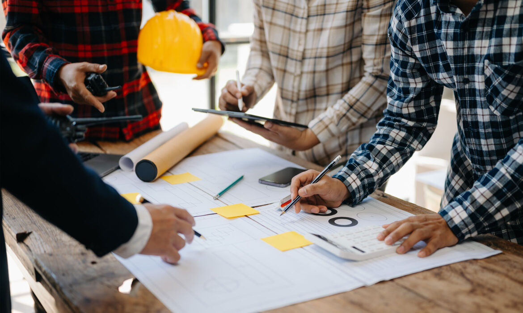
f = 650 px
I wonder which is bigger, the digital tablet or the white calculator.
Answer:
I think the digital tablet.
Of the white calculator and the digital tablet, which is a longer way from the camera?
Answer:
The digital tablet is more distant.
